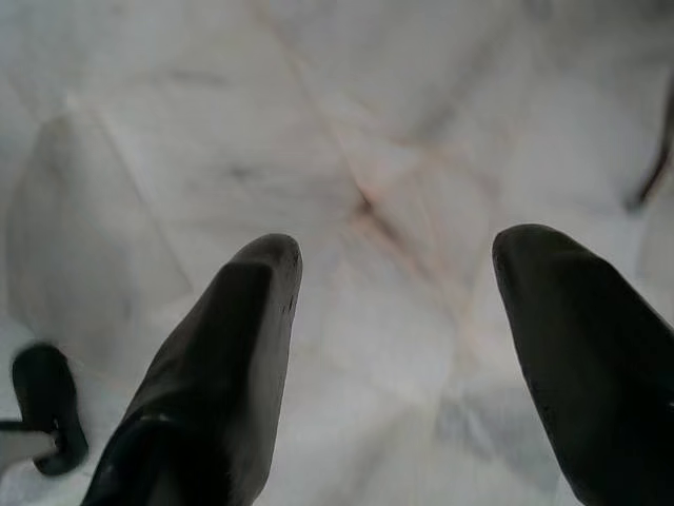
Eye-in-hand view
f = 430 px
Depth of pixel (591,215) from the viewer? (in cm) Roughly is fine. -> 86
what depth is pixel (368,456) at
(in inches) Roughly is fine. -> 28
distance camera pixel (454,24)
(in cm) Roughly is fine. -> 86
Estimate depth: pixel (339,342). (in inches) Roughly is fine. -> 28
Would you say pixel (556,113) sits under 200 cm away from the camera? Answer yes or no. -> yes
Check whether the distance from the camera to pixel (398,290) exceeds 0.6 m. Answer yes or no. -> yes
